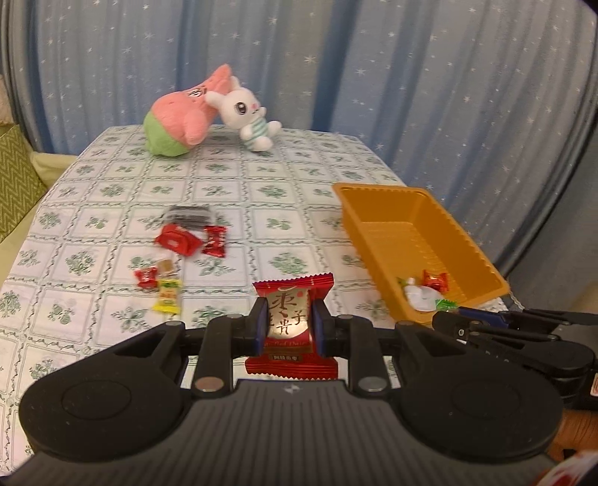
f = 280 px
[request] If you subtract the horizontal image position of the white plush rabbit from that of the green-edged sweet, measured from the left edge, is the result positive?
[reply] yes
[request] Suppose a caption reads 'the green-edged sweet appears on the right side of the red twisted candy at (x=215, y=241)'. Is the caption correct?
[reply] yes
[request] From which side should air be blown at the red pouch to move it toward the photo's middle, right or left?
[reply] left
[request] Which of the white plush rabbit or the red twisted candy at (x=215, y=241) sits with a smaller gap to the image's lower border?
[reply] the red twisted candy
